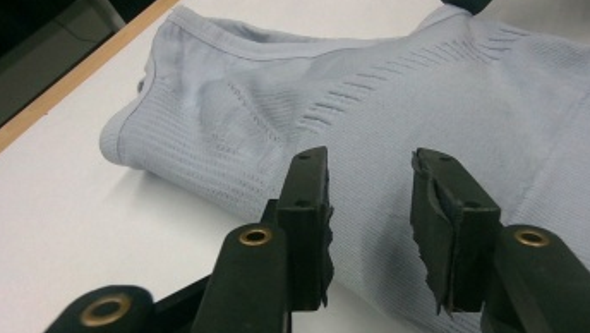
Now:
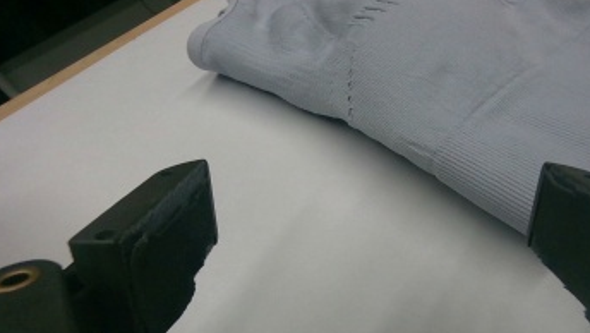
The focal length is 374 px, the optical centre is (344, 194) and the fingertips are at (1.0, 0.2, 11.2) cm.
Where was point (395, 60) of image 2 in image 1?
[368, 189]
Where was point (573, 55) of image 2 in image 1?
[586, 131]
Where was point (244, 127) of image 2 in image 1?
[188, 249]
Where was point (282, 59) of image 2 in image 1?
[219, 165]
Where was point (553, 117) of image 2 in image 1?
[586, 247]
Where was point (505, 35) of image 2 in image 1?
[499, 117]
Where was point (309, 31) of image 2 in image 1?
[248, 123]
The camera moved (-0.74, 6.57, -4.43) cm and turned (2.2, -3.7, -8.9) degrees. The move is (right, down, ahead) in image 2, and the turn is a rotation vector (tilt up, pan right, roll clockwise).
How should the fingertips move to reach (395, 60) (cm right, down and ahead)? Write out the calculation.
In image 1: (368, 189)
Lens distortion: small
Corrected for the turn = (368, 189) rotated by (-2.2, 3.7, 8.9) degrees = (392, 209)
Parallax in y = 209 - 60 = 149 px
Pixels from centre = 209 - 194 = 15 px
Depth = (focal length × move down - pixels from centre × move ahead) / parallax = (374 × 6.57 - 15 × (-4.43)) / 149 = (2457.18 - (-66.45)) / 149 = 2523.63 / 149 = 16.9 cm
Right of the camera = (x - centre x) × depth / focal length = (395 - 344) × 16.9 / 374 = 2.3 cm
Down from the camera = (y - centre y) × depth / focal length = (60 - 194) × 16.9 / 374 = -6.1 cm
From the fingertips = (right, down, depth) - fingertips = (2.3, -6.1, 16.9) - (1.0, 0.2, 11.2) = (1.3, -6.3, 5.7) cm
Between the fingers? no
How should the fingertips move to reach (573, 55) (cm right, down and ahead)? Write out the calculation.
In image 1: (586, 131)
Lens distortion: small
Corrected for the turn = (586, 131) rotated by (-2.2, 3.7, 8.9) degrees = (627, 185)
Parallax in y = 185 - 55 = 130 px
Pixels from centre = 185 - 194 = -9 px
Depth = (focal length × move down - pixels from centre × move ahead) / parallax = (374 × 6.57 - (-9) × (-4.43)) / 130 = (2457.18 - 39.87) / 130 = 2417.31 / 130 = 18.6 cm
Right of the camera = (x - centre x) × depth / focal length = (573 - 344) × 18.6 / 374 = 11.4 cm
Down from the camera = (y - centre y) × depth / focal length = (55 - 194) × 18.6 / 374 = -6.9 cm
From the fingertips = (right, down, depth) - fingertips = (11.4, -6.9, 18.6) - (1.0, 0.2, 11.2) = (10.4, -7.1, 7.4) cm
Between the fingers? no
